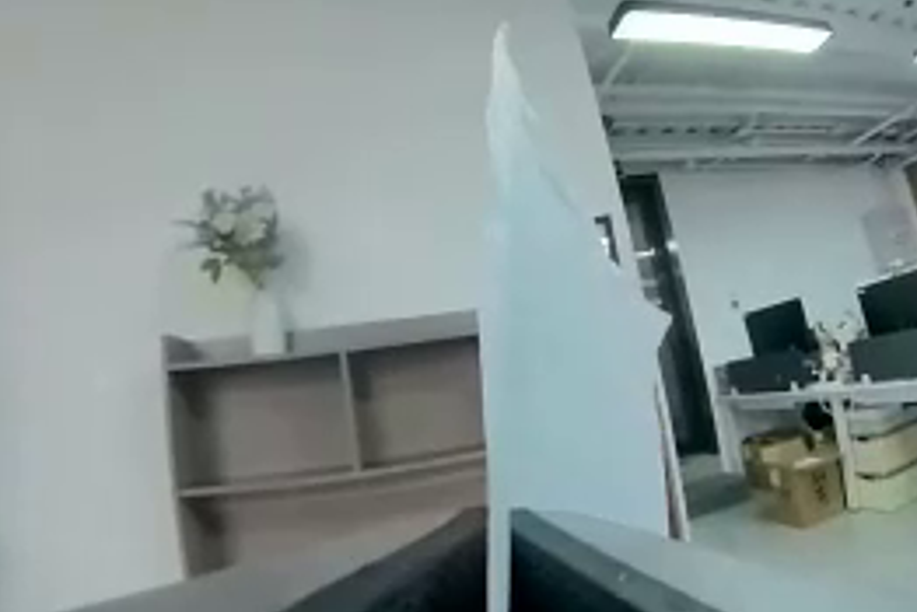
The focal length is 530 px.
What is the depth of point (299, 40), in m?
1.203
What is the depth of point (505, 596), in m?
0.093
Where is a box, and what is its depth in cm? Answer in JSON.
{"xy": [806, 487], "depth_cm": 298.6}
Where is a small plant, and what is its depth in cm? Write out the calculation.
Position in the image: (236, 229)
Edge pixels: (192, 241), (279, 233)
Apparent size = √((279 - 192)² + (241 - 233)²) = 87 px
Real size ≈ 15.6 cm
Depth = focal length · real size / apparent size = 530 · 15.6 / 87 = 95.0 cm
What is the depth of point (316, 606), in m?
0.065
